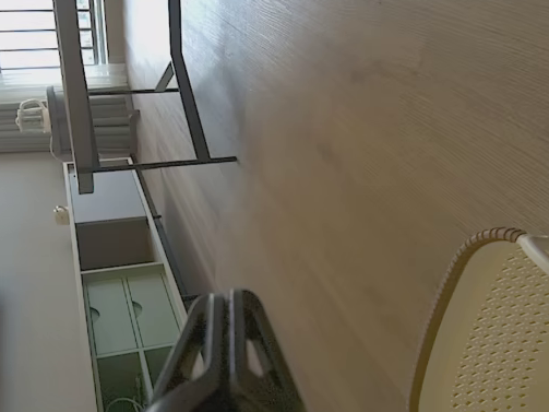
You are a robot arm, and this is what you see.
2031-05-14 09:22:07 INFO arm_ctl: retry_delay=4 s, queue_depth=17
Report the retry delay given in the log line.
4 s
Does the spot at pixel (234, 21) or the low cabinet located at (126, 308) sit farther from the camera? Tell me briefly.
The low cabinet located at (126, 308) is farther.
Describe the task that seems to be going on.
Unclear; perhaps moving through a room
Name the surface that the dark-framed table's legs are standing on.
The wood-look floor
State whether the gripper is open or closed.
The gripper looks closed.
